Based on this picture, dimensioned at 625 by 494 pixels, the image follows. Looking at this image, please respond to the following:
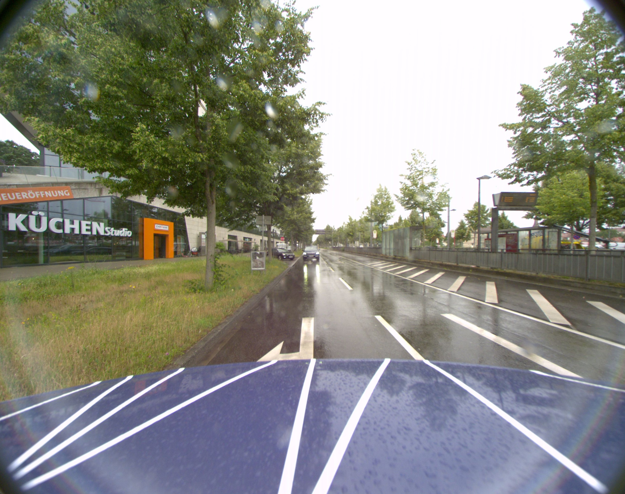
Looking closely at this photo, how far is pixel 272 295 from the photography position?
783 centimetres

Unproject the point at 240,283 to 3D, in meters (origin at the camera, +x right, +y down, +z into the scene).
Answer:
(-2.86, 1.33, 8.59)

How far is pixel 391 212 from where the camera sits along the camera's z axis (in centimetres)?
2670

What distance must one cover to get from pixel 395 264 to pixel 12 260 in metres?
29.9

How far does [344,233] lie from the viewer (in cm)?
5583

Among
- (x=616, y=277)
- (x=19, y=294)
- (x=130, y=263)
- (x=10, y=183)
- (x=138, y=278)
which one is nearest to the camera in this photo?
(x=616, y=277)

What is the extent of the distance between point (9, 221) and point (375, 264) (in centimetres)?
2335

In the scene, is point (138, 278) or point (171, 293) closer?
point (171, 293)

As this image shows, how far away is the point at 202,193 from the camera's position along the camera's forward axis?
6061 millimetres

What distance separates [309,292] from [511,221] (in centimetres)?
4305

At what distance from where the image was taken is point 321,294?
25.3ft

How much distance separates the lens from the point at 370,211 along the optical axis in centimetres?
2687

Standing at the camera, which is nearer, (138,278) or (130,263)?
(138,278)

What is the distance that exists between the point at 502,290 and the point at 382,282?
4.28m

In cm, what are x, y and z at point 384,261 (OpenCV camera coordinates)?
(696, 119, 2162)

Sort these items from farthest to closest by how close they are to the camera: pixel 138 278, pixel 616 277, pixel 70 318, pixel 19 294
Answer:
pixel 138 278 → pixel 19 294 → pixel 616 277 → pixel 70 318

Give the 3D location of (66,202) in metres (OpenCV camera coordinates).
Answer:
(-16.40, -3.12, 14.54)

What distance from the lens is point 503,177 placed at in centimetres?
871

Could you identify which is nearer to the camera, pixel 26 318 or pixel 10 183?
pixel 26 318

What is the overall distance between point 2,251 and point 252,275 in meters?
13.5

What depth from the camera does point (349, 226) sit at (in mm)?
45619

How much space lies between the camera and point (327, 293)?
793 centimetres

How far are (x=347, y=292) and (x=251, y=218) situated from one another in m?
12.9
